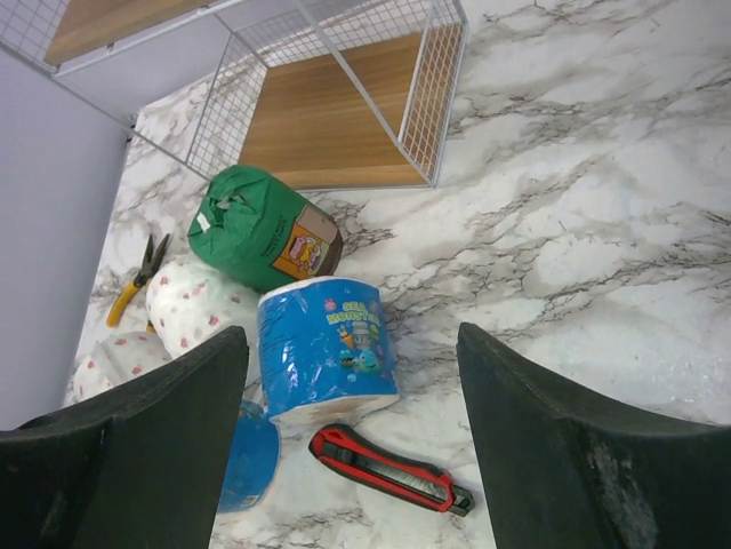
the red knife major axis length - 16 centimetres
the green-wrapped paper towel roll at x=257, y=231 length - 15 centimetres
the blue roll at x=326, y=355 observed depth - 34 centimetres
width (the red knife) - 3 centimetres
